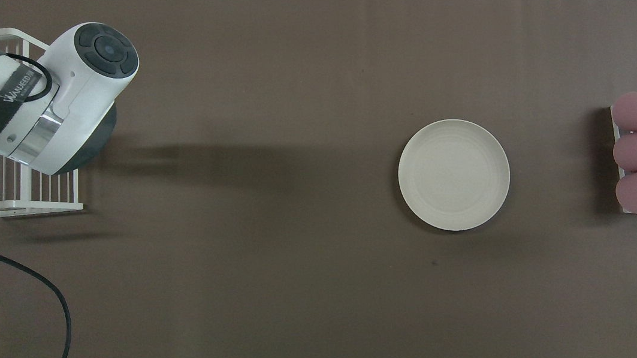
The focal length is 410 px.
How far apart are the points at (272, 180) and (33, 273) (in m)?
0.494
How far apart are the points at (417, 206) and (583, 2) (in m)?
0.576
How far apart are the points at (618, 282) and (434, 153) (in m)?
0.455
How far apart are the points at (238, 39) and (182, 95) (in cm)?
16.9
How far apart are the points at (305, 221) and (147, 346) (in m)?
0.393
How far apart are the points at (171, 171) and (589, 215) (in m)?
0.868
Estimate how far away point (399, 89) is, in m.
0.876
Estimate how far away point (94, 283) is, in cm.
82.4
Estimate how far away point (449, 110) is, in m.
0.873
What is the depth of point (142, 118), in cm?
86.8
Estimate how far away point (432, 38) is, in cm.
88.5
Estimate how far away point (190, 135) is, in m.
0.857
